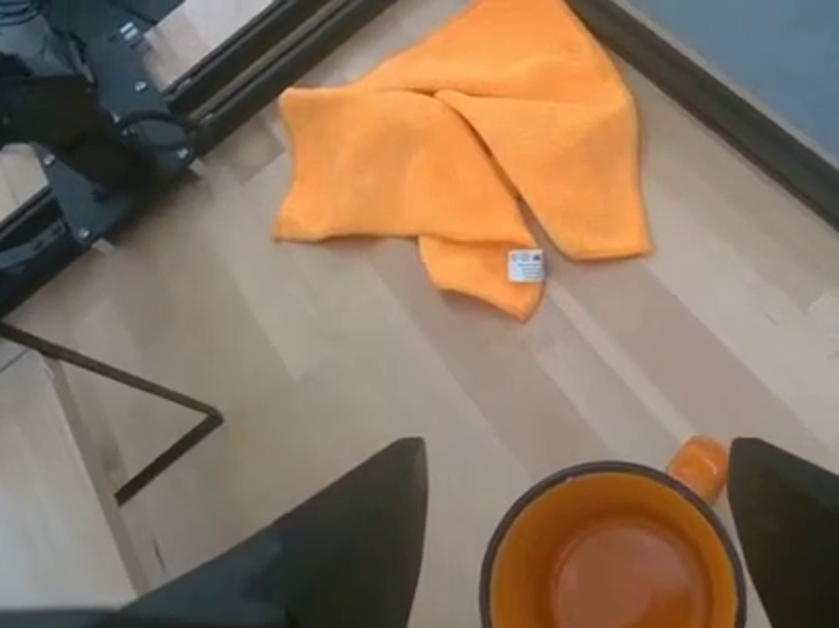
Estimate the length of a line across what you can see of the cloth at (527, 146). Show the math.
True span: about 22.9 cm
Edges: (343, 234), (631, 98)
Span in the image = sqrt((631 - 343)^2 + (234 - 98)^2) = 318 px
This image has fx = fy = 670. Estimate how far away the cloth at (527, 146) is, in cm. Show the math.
Distance from the camera = focal length * true span / span in the image = 670 * 22.9 / 318 = 48.2 cm
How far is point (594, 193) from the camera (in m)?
0.440
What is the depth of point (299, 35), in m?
0.579
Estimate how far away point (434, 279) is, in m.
0.454
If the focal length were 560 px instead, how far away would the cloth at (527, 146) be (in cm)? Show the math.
Distance from the camera = focal length * true span / span in the image = 560 * 22.9 / 318 = 40.3 cm
